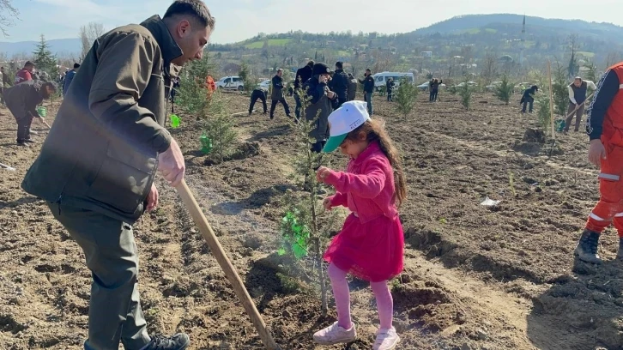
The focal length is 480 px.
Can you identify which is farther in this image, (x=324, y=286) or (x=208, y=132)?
(x=208, y=132)

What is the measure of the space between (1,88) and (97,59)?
16957 mm

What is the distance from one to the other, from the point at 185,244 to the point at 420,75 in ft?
260

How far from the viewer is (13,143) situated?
10.6 metres

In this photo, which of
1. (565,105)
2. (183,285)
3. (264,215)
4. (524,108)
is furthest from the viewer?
(524,108)

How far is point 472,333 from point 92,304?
228 centimetres

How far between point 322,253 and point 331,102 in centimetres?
657

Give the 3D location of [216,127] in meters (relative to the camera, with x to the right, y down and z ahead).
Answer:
(-1.71, -0.86, 8.66)

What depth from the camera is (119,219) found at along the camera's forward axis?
2383 mm

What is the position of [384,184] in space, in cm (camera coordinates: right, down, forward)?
(40, 5, 264)

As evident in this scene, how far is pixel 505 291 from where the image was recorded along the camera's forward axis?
403 cm

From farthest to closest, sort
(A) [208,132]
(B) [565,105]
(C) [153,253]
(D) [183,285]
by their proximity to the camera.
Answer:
1. (B) [565,105]
2. (A) [208,132]
3. (C) [153,253]
4. (D) [183,285]

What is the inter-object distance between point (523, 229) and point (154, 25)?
4508 millimetres

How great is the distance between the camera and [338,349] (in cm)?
301

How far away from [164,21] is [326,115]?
615cm

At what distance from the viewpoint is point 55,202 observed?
7.41 feet

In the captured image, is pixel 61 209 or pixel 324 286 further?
pixel 324 286

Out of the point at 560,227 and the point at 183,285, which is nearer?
the point at 183,285

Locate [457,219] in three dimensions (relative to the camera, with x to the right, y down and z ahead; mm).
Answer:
(1736, 524, 5711)

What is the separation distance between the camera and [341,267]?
109 inches

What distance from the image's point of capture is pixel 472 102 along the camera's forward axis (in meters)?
24.4

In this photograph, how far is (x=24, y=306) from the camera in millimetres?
3578

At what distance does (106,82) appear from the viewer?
209 centimetres
